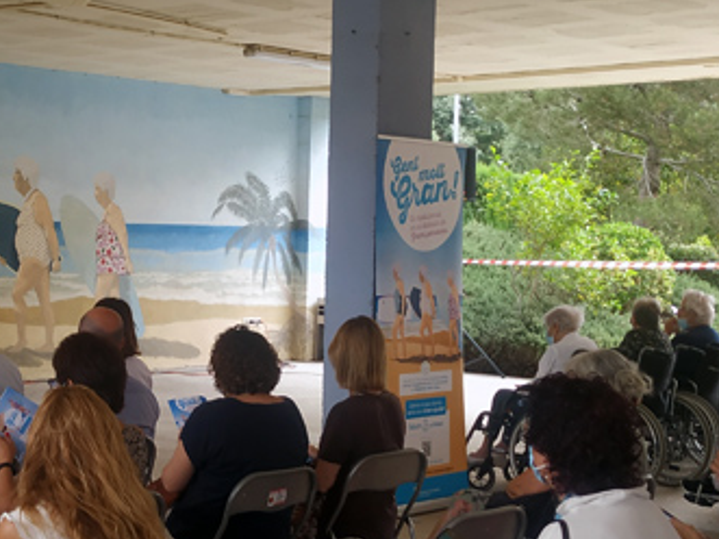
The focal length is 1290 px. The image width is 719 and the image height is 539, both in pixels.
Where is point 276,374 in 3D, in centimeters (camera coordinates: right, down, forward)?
(-30, 38, 463)

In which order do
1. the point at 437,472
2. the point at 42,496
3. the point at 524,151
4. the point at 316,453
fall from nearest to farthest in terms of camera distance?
the point at 42,496 < the point at 316,453 < the point at 437,472 < the point at 524,151

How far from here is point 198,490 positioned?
4.25 meters

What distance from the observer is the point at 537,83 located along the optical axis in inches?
539

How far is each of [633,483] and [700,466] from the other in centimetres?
577

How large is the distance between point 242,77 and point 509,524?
1049 centimetres

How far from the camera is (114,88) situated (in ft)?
45.5

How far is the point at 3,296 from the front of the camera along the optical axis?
12.8m

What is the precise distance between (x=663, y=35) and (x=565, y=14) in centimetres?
145

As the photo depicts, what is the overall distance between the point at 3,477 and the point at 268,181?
12.4 meters

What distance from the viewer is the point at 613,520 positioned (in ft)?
8.96

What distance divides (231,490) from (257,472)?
0.55 ft

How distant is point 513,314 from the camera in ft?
58.8

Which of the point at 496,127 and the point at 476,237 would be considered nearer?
the point at 476,237

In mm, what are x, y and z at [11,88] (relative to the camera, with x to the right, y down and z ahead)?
(-3518, -1843, 12836)

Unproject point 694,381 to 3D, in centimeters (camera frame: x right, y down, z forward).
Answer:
(210, 71, 845)

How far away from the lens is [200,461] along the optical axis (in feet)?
13.9

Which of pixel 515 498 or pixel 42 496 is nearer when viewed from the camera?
pixel 42 496

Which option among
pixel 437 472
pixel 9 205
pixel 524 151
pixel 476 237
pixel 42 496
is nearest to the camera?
pixel 42 496

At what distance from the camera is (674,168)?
25003mm

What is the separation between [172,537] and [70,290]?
966cm

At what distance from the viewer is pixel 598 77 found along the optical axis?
44.1 ft

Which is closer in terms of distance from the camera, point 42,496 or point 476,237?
point 42,496
